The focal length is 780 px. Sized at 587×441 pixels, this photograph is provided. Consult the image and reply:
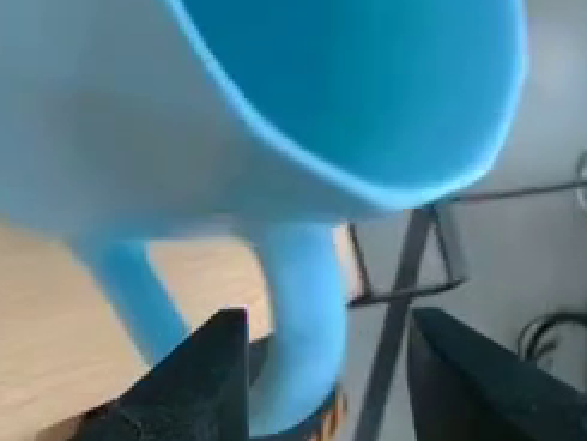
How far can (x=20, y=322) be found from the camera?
0.170 meters

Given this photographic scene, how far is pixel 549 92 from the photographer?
235.9 centimetres

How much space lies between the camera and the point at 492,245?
202.7 cm

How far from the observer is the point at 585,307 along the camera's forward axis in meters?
2.281

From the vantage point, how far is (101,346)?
0.601 feet

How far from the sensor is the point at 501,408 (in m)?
0.077

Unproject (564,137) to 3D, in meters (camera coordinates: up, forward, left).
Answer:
(0.252, 2.373, -0.818)

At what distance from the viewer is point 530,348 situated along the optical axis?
202.8 cm

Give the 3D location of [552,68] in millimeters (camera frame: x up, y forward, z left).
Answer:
(468, 2396, -792)

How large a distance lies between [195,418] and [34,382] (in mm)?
110

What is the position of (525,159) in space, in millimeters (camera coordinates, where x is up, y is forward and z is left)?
(173, 2208, -653)

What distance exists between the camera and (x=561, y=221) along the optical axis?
2286mm

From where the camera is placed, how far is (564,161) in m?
2.347
